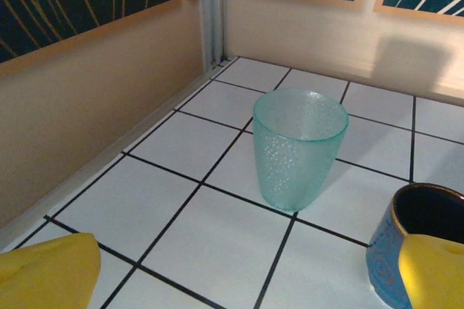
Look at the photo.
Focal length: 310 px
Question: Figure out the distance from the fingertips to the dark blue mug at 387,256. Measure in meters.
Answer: 0.150 m

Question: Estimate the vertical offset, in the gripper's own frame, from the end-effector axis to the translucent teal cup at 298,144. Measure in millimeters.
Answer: down by 30 mm

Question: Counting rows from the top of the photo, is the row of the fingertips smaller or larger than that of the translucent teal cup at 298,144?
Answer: larger

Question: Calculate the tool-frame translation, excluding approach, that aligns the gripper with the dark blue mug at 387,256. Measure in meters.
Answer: right by 0.093 m and down by 0.088 m

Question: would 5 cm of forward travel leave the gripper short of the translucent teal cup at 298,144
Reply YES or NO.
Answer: YES

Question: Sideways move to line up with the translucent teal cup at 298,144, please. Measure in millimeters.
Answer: right by 37 mm

